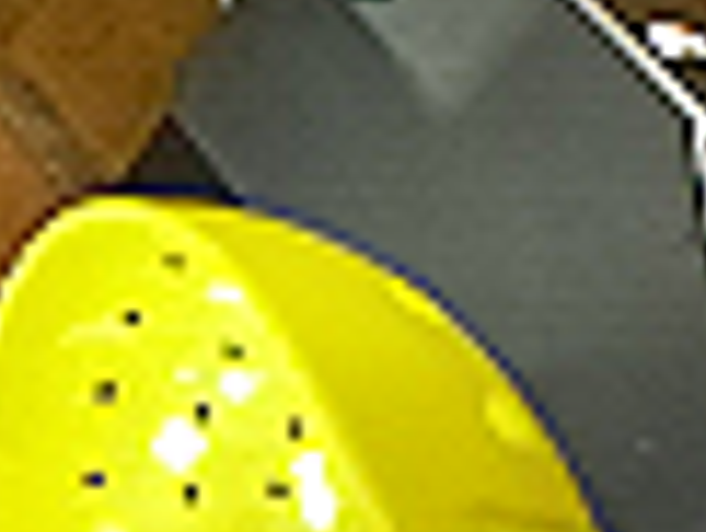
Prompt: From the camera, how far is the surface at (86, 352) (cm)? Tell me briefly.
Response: It's 16.9 centimetres away.

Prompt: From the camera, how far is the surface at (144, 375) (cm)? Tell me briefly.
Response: It's 17.1 centimetres away.

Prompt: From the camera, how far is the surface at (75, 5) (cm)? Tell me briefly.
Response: It's 101.0 centimetres away.

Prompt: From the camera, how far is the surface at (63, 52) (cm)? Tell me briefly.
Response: It's 102.9 centimetres away.

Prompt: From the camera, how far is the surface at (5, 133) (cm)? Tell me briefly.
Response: It's 108.8 centimetres away.

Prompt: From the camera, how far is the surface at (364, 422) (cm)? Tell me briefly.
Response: It's 12.1 centimetres away.

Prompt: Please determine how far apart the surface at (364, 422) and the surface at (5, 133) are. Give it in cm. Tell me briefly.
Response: Best guess: 104.2 centimetres.

